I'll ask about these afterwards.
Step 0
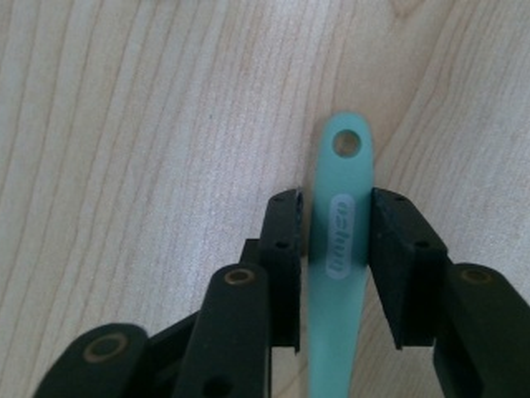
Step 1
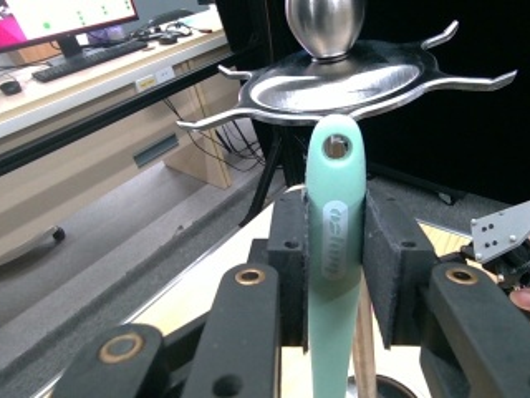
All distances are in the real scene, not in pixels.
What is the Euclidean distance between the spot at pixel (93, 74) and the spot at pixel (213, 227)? Approx. 812 mm
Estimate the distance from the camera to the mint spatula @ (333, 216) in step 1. Approx. 105 mm
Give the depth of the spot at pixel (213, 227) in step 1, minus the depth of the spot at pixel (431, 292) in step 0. 1696 mm
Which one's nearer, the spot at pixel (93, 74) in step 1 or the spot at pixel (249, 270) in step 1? The spot at pixel (249, 270) in step 1
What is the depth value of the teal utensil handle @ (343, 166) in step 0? Approx. 88 mm
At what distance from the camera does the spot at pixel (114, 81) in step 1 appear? Approx. 1411 mm
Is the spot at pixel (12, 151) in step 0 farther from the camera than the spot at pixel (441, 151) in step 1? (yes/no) No
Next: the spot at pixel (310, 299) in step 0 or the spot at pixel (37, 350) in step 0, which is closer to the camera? The spot at pixel (310, 299) in step 0
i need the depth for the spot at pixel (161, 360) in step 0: Approx. 65 mm
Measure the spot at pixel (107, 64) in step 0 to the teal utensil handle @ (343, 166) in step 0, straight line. Approx. 77 mm
